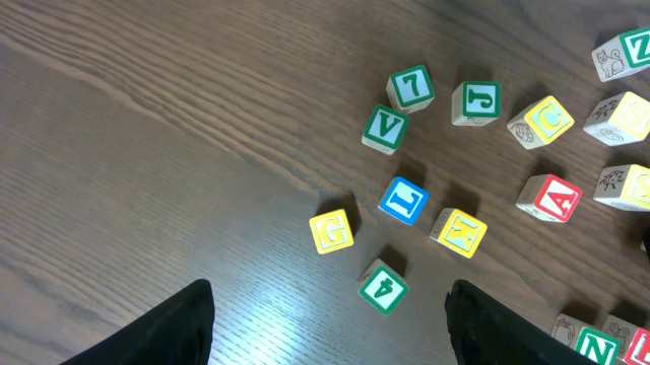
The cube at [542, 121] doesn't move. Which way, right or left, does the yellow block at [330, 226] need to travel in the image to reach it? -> right
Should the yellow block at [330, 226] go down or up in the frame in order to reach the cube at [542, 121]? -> up
